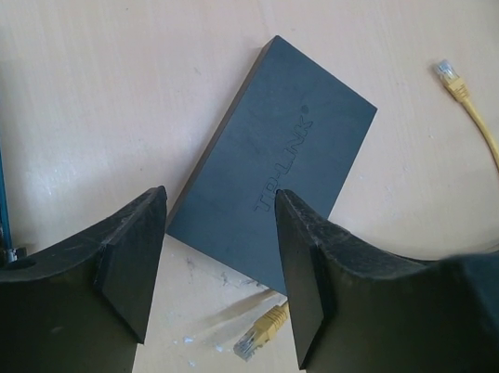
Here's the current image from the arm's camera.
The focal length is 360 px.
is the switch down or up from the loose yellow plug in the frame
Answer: Up
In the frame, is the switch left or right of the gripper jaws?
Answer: Right
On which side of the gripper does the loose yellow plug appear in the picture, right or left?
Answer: Right
